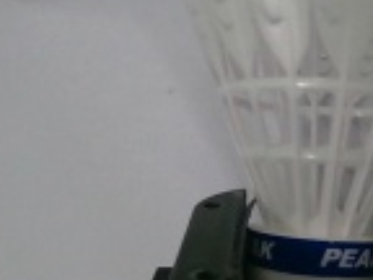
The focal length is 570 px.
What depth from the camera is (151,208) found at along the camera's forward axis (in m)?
0.137

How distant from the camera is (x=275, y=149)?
7.7 centimetres

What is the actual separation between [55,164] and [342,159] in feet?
0.322

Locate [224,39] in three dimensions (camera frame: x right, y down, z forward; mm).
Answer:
(5, -14, 79)

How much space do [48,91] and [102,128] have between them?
0.023 m

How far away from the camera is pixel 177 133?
0.141 m

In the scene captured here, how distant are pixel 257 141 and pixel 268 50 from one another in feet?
0.041

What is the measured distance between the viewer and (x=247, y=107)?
78 millimetres

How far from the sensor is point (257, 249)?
0.268 feet

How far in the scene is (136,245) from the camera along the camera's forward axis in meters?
0.136

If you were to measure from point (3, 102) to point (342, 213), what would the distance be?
0.121 m

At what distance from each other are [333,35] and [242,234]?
0.102ft

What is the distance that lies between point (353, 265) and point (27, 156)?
0.352 ft

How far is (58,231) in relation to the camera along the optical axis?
14.8 cm

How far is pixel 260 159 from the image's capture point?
79 mm

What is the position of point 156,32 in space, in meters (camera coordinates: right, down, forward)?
(-0.007, -0.028, 0.153)

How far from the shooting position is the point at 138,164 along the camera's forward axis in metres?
0.143

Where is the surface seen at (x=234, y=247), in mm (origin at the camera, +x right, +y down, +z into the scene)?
(7, 15, 77)
